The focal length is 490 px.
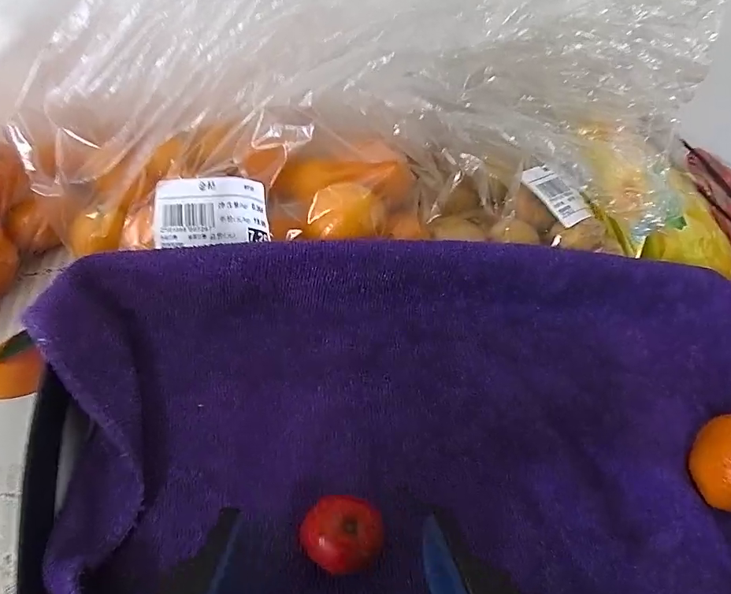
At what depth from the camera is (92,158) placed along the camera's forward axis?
0.171 meters

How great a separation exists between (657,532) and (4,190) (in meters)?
0.321

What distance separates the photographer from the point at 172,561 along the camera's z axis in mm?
123

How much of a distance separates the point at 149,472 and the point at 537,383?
0.153 m

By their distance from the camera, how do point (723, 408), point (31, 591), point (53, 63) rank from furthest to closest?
point (723, 408) > point (53, 63) > point (31, 591)

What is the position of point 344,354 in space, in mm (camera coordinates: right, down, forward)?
(-8, 22, 185)

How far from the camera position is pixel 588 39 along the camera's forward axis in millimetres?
187

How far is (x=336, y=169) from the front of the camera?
0.185 meters

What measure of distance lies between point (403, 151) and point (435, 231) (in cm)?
3.5

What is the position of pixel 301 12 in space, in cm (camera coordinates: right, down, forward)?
(-2.0, -10.3, 15.1)

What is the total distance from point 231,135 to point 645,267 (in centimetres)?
19.8

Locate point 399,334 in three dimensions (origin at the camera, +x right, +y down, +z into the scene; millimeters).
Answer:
(14, 15, 196)

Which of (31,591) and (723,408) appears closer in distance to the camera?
(31,591)

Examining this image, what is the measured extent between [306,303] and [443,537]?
113mm

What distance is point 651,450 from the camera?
17.6 centimetres

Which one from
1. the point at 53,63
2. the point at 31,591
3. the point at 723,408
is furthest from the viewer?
the point at 723,408

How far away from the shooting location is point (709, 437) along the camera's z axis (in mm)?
164

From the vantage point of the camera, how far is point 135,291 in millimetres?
162

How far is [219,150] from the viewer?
17.8cm

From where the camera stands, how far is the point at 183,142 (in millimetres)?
174

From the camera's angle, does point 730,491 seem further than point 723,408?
No

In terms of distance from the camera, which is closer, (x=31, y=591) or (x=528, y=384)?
(x=31, y=591)

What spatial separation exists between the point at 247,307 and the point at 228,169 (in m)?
0.055
